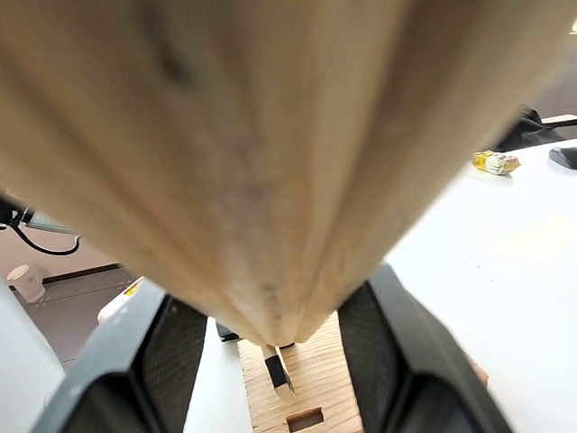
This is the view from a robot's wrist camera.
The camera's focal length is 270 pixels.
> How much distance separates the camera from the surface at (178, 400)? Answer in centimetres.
6.9 centimetres
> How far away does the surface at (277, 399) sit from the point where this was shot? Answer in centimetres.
27.4 centimetres
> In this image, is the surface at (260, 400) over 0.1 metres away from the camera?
yep
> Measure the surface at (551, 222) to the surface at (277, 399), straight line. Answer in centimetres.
54.8 centimetres
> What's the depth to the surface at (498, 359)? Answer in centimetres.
29.9 centimetres
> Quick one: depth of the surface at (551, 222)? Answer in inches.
18.7 inches
